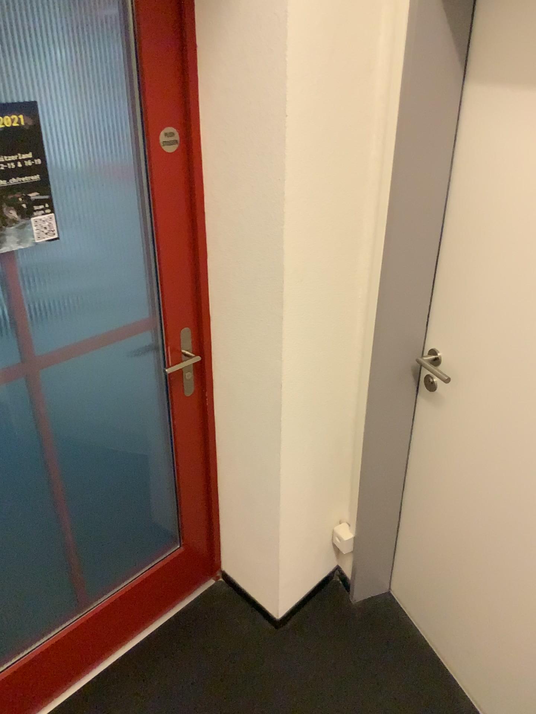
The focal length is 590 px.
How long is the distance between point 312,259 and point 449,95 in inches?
19.8

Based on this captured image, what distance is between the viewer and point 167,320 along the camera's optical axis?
1.72 metres

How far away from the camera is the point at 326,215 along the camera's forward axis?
4.91ft

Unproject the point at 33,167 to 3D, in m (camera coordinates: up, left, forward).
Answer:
(0.39, 0.50, 1.27)

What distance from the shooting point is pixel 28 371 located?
1.45 metres

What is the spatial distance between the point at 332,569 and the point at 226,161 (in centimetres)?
149

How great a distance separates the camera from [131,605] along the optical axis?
197cm

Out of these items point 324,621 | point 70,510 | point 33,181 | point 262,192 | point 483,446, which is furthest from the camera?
point 324,621

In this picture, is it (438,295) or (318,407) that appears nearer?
(438,295)

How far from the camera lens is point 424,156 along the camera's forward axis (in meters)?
1.44

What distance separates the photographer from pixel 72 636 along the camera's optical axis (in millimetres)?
1819

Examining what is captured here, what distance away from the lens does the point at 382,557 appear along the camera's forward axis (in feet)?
6.88

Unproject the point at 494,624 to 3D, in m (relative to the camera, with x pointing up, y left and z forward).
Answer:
(-0.77, -0.63, 1.65)

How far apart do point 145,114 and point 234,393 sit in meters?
0.81

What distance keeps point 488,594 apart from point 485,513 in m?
0.24

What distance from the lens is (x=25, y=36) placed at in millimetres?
1538

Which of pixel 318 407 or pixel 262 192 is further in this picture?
pixel 318 407

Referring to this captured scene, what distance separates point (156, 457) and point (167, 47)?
116cm

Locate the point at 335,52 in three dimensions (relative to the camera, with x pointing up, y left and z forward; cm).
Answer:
(66, -15, 132)

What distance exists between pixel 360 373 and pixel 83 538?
96 cm

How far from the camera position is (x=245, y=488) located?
1913 millimetres

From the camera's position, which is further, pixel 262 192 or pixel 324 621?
pixel 324 621

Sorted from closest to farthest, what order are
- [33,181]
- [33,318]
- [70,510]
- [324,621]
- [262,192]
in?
[33,181]
[262,192]
[70,510]
[33,318]
[324,621]
